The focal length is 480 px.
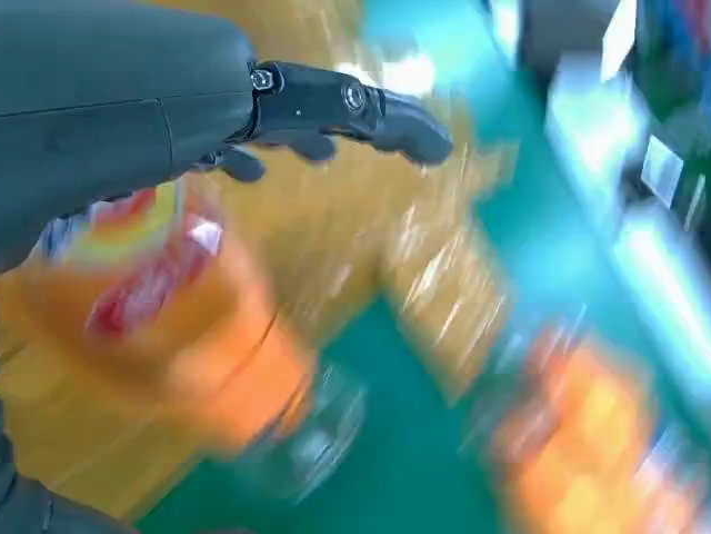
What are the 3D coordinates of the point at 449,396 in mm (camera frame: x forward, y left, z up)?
(351, -67, -94)

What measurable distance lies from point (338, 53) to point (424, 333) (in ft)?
0.78

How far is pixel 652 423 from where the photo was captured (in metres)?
0.59

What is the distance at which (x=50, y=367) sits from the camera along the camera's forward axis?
0.18 m

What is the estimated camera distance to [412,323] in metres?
0.34

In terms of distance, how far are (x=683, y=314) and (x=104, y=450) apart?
79.6cm

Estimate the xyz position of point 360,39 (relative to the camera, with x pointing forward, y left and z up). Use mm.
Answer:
(437, -4, 208)

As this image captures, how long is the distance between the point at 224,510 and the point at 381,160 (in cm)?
26.9

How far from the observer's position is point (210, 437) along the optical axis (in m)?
0.22

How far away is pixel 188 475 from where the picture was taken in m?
0.21

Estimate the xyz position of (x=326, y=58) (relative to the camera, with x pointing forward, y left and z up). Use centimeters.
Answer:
(37.9, 2.4, 16.6)

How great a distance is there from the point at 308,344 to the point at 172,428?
9.3 centimetres

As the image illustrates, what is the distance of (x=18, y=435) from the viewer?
167 millimetres

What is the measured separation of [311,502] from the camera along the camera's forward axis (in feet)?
0.81

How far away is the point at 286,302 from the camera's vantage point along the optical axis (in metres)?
0.27

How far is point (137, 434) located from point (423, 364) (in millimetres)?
207

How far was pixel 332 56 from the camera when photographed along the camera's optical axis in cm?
38.9
